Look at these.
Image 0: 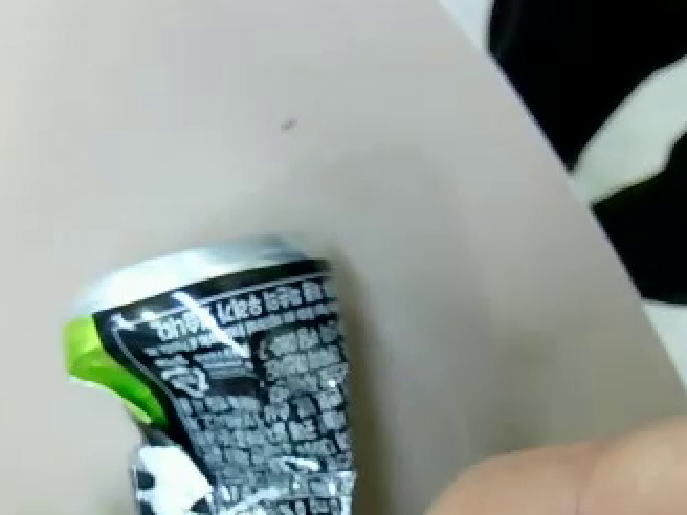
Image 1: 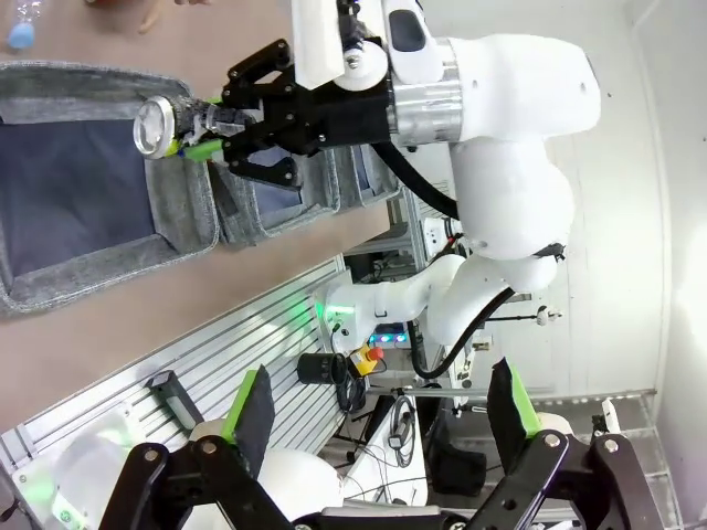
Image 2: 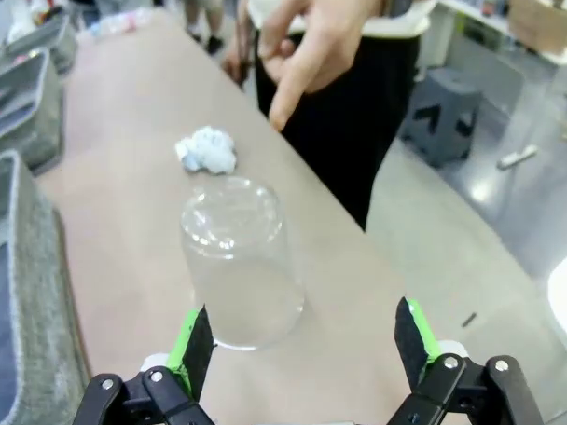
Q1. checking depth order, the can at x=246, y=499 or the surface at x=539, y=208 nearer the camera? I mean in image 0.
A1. The can at x=246, y=499.

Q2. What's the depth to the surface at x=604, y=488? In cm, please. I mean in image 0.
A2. ~8.8cm.

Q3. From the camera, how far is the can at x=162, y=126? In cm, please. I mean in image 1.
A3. ~27.2cm.

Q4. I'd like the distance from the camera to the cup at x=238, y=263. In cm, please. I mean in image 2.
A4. ~17.2cm.

